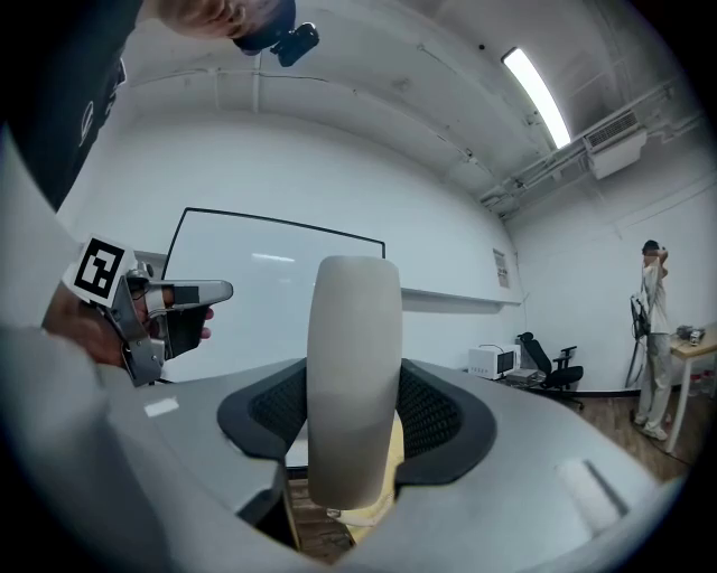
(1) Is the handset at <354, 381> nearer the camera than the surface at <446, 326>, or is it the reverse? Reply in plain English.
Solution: Checking the handset at <354, 381> against the surface at <446, 326>, the one with less depth is the handset at <354, 381>.
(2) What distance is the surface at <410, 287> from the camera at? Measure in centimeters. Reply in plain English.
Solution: The camera is separated from the surface at <410, 287> by 127.5cm.
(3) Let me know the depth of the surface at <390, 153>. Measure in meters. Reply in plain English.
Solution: The camera sees the surface at <390, 153> at a depth of 1.689m.
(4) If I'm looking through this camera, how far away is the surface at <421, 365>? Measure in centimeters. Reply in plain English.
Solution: The camera sees the surface at <421, 365> at a depth of 8.1cm.
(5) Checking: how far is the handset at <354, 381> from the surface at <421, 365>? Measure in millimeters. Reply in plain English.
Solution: The handset at <354, 381> and the surface at <421, 365> are 36mm apart.
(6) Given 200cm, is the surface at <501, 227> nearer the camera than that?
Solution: nope
